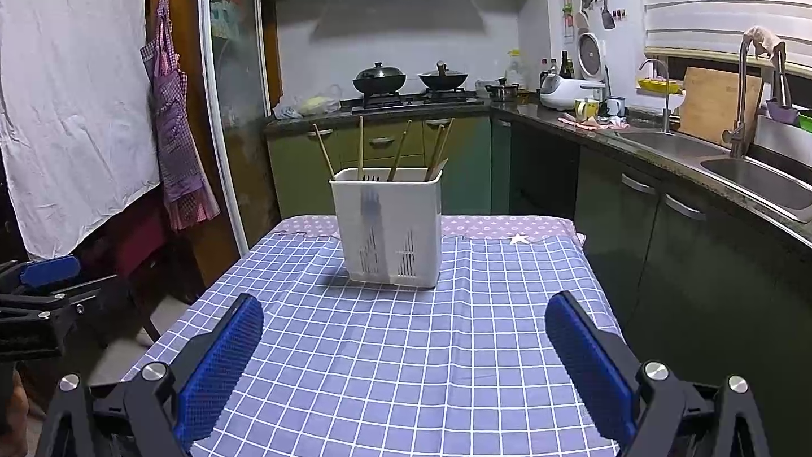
### Which is closer: the white slotted utensil holder, the blue checked cloth?
A: the white slotted utensil holder B: the blue checked cloth
B: the blue checked cloth

### For my lab report, what is the width of the white slotted utensil holder?
A: 73 mm B: 141 mm
B: 141 mm

